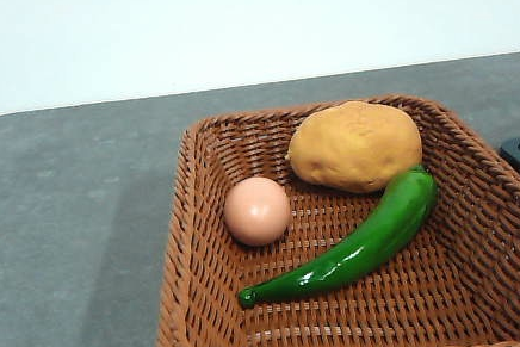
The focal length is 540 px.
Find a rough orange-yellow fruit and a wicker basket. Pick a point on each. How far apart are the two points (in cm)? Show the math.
Rough orange-yellow fruit: pixel (351, 146), depth ≈ 36.8 cm
Wicker basket: pixel (466, 327), depth ≈ 28.2 cm
Difference in the image plane ≈ 11.8 cm
Depth difference = 36.8 - 28.2 = 8.6 cm
Straight-line distance = √(difference in the image plane² + depth difference²) = √(11.8² + 8.6²) = 14.6 cm
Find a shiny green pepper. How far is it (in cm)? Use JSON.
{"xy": [392, 223], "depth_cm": 32.6}
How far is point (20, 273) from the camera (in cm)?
38.5
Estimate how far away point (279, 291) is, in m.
0.302
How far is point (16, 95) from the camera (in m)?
0.688
